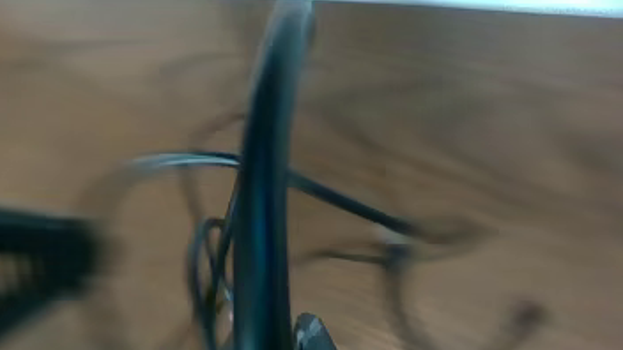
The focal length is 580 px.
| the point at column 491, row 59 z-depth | 44 centimeters. |
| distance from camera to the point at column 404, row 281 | 41 centimeters. |
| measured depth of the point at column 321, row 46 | 51 centimeters. |
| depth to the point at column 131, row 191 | 54 centimeters. |
